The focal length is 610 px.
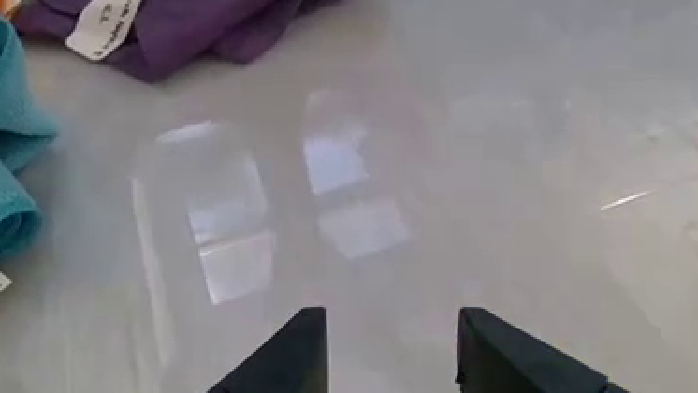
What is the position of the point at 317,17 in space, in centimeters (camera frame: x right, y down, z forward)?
(-1.9, -10.4, 36.0)

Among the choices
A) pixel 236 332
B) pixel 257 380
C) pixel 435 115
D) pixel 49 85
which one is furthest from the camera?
pixel 49 85

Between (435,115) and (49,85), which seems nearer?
(435,115)

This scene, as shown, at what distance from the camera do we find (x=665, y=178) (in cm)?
23.7

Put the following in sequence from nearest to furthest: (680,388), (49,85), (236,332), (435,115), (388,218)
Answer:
(680,388), (236,332), (388,218), (435,115), (49,85)

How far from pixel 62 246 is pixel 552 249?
18.5 cm

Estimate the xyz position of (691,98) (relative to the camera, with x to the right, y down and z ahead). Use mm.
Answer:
(153, -44, 274)

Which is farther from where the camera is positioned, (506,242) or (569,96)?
(569,96)

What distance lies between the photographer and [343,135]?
27.3 cm

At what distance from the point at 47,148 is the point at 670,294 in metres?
0.27

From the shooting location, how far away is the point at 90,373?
19.0 cm

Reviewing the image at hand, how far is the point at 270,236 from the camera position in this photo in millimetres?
229

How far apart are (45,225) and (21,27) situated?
17.4 cm

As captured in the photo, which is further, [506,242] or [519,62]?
[519,62]

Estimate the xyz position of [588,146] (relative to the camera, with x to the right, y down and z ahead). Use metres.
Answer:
(0.099, -0.020, 0.255)

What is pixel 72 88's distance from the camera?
32.2 centimetres

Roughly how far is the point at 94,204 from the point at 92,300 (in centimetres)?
5.3

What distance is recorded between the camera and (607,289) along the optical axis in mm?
200

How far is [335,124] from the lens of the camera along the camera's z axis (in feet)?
0.92

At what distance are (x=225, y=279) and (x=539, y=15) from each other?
0.768 feet

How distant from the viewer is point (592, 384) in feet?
0.24

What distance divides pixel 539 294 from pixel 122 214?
164 millimetres

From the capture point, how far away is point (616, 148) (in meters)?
0.25
